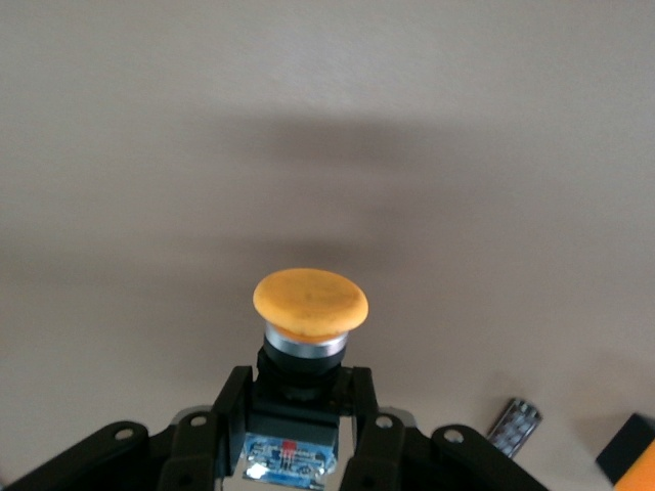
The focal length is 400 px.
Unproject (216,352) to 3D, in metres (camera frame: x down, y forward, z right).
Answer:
(0.106, 0.397, -0.114)

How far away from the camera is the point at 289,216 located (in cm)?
34.6

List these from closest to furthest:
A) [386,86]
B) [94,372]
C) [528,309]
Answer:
[386,86] → [528,309] → [94,372]

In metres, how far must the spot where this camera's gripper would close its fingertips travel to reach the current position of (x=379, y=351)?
0.240

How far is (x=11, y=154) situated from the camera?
1.089 feet

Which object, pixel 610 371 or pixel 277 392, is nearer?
pixel 277 392

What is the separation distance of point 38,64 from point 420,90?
299 mm

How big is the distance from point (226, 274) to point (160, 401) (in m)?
0.173

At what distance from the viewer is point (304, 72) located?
1.000ft

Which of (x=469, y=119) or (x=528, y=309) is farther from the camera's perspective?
(x=528, y=309)

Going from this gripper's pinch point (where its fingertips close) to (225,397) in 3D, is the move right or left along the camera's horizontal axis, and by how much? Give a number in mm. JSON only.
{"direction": "left", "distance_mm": 24}

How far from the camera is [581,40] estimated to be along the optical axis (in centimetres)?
29.3

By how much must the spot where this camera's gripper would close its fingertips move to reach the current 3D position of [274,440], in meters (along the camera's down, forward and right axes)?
(0.008, -0.025, -0.009)

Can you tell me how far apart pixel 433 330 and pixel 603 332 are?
0.543 ft

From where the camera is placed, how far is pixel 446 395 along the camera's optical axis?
0.410 metres

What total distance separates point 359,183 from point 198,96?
147mm

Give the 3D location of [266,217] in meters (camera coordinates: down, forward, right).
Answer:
(-0.026, 0.347, -0.055)

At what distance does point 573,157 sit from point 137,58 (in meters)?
0.357

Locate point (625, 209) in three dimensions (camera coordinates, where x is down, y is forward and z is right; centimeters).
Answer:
(-3.3, 33.8, 25.5)

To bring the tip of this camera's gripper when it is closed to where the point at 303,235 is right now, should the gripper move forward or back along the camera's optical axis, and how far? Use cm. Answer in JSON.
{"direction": "forward", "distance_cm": 18.8}

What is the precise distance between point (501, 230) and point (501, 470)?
283 millimetres

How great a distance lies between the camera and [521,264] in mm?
357

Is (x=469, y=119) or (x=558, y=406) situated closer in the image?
(x=469, y=119)

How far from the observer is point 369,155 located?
0.326 meters

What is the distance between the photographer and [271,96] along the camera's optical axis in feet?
1.022

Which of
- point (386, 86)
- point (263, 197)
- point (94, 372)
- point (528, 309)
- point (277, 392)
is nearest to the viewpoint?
point (277, 392)

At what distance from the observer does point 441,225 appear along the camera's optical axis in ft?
1.135
